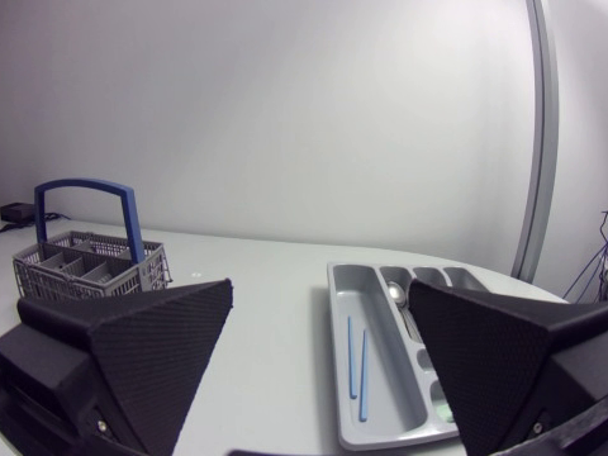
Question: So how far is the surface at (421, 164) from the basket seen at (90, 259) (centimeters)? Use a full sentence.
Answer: As the crow flies, the surface at (421, 164) to the basket seen at (90, 259) is 80.0 centimetres.

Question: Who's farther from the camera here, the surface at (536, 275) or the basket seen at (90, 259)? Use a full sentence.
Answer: Between the basket seen at (90, 259) and the surface at (536, 275), the one that lies farther from the camera is the surface at (536, 275).

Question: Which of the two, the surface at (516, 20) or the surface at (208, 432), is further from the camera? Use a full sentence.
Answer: Of the surface at (516, 20) and the surface at (208, 432), the one sitting further away is the surface at (516, 20).

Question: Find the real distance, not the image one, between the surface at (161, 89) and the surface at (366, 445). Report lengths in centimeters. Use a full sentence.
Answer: The straight-line distance between the surface at (161, 89) and the surface at (366, 445) is 93.9 centimetres.

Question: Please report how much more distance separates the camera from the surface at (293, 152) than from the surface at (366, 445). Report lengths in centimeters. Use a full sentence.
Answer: With the surface at (366, 445) set to zero depth, the surface at (293, 152) sits at 57.6 centimetres.

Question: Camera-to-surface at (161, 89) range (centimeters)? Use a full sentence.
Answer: The photo places the surface at (161, 89) at a depth of 72.5 centimetres.

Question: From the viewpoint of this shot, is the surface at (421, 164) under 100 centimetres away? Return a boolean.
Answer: true

